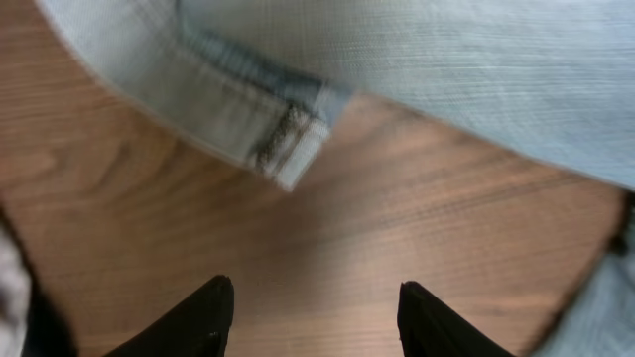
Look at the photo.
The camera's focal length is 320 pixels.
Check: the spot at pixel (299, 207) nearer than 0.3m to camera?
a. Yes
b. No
a. Yes

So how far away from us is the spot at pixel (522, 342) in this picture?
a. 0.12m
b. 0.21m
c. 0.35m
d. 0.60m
b. 0.21m

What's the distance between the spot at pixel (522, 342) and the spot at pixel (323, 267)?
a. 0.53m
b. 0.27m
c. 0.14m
c. 0.14m

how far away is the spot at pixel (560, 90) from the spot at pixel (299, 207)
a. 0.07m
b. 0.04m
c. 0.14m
c. 0.14m

